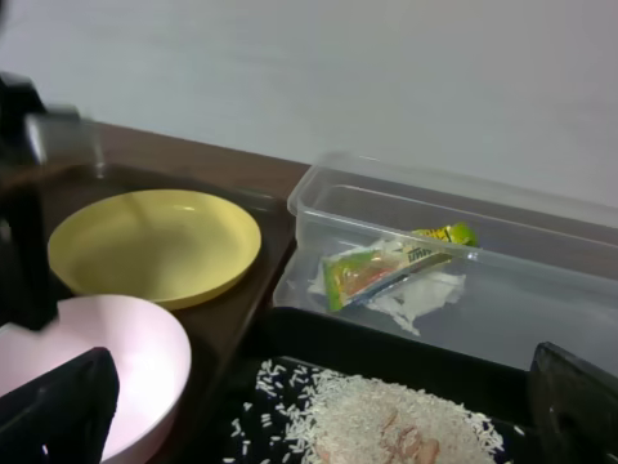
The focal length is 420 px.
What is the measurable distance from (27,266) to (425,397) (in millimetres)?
249

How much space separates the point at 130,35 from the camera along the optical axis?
0.602m

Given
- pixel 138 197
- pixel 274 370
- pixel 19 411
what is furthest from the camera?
pixel 138 197

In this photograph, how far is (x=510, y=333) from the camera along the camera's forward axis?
33.3 cm

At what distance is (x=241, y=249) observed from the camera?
405 millimetres

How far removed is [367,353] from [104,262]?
9.63 inches

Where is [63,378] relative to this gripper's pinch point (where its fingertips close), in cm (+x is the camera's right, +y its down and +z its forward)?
(-4.8, -0.6, -1.5)

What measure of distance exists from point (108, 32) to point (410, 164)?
47.7cm

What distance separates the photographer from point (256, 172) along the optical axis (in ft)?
1.903

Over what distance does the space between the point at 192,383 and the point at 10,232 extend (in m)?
0.143

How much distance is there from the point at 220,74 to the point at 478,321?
0.472 meters

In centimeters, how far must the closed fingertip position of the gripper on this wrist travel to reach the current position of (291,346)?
21.3

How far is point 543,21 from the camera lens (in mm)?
465

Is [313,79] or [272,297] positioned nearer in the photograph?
[272,297]

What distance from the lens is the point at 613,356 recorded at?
0.332 metres

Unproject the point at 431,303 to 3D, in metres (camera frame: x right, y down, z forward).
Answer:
(0.101, 0.059, 0.341)

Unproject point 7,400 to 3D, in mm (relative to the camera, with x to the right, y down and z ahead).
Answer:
(-51, 29, 71)

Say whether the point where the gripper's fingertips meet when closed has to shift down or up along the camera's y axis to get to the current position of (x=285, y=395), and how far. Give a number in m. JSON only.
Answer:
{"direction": "down", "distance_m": 0.073}

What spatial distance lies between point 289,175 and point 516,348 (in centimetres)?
36.4

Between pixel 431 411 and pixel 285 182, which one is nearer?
pixel 431 411

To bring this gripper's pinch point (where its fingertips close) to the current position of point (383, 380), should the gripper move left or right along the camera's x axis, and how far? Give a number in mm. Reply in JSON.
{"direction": "right", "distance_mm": 51}

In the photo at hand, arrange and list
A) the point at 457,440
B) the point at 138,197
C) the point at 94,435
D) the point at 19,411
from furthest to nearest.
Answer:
the point at 138,197 > the point at 457,440 > the point at 94,435 > the point at 19,411

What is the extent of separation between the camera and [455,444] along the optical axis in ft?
0.841

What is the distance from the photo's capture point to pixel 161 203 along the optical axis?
0.460 metres

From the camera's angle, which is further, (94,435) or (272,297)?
(272,297)

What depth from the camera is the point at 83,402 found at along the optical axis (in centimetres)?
8.5

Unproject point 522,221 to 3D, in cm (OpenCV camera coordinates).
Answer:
(19.5, -1.0, 37.8)
